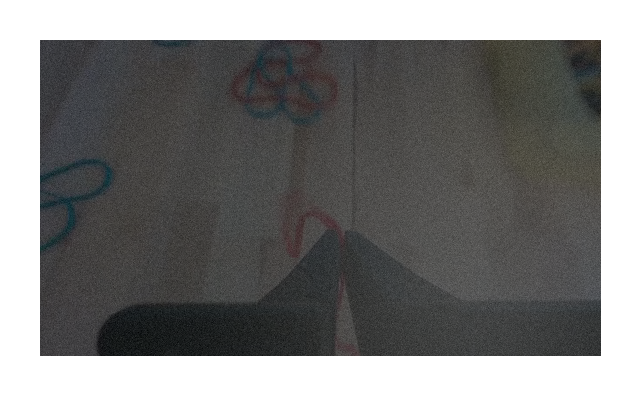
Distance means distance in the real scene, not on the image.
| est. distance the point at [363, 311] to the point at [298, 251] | 106mm. |
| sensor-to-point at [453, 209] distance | 198mm. |
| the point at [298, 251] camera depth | 182mm. |
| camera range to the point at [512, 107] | 209mm. |
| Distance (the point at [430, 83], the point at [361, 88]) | 61mm. |
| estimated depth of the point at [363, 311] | 79mm. |
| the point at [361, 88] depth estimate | 237mm. |
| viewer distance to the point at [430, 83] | 242mm. |
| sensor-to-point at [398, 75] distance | 244mm. |
